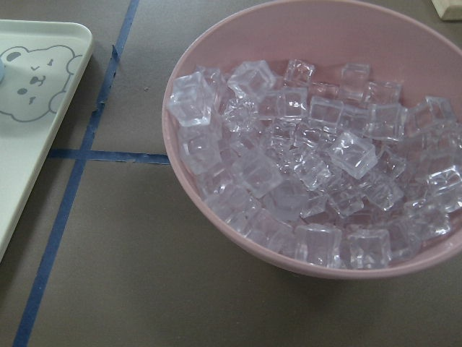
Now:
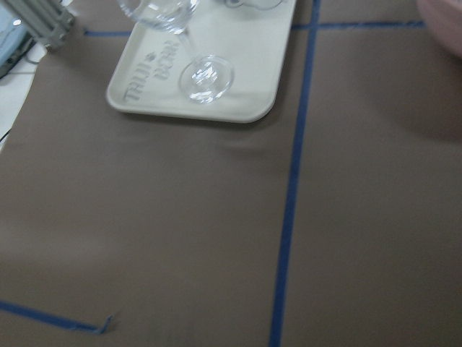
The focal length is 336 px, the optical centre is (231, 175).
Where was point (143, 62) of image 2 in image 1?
out of view
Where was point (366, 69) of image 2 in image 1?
[139, 229]
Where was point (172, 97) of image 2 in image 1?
out of view
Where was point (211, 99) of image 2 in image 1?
out of view
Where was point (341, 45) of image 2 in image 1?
[113, 187]
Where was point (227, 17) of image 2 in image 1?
out of view
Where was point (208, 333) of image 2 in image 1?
out of view
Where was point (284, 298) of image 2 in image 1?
out of view
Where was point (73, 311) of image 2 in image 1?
out of view
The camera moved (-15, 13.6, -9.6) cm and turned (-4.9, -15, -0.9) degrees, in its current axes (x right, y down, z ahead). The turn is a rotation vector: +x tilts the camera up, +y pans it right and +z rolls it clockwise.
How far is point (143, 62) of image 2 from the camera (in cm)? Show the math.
Match in image 1: out of view, so can't triangulate
Depth by eye ≈ 46.0 cm
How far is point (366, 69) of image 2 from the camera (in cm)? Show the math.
Match in image 1: (139, 229)
Lens distortion: small
Without the rotation = (139, 229) rotated by (4.9, 15, 0.9) degrees = (229, 198)
Disparity in x = 229 - 366 = -137 px
Pixels from centre = 229 - 231 = -2 px
Depth = (focal length * move right - pixels from centre * move ahead) / disparity = (336 * (-15) - (-2) * (-9.6)) / (-137) = (-5040 - 19.2) / (-137) = -5059.2 / (-137) = 36.9 cm
